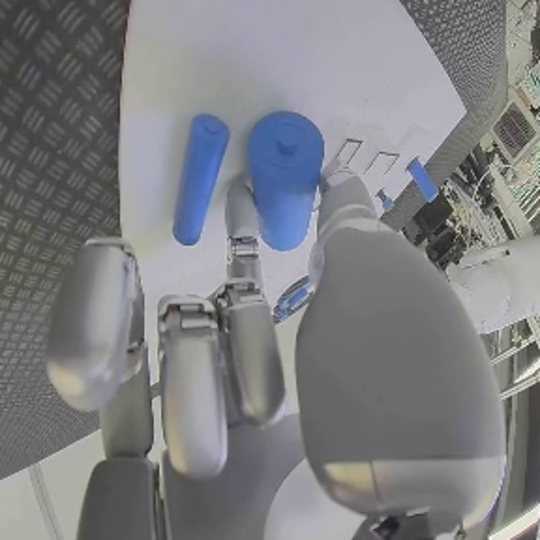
> how long the blue rod at column 199, row 180 is (centimeters)? Roughly is fine.
around 5 centimetres
> From this vantage point, how far off is the blue rod at column 199, row 180 (centimeters)? Roughly is fine.
around 9 centimetres
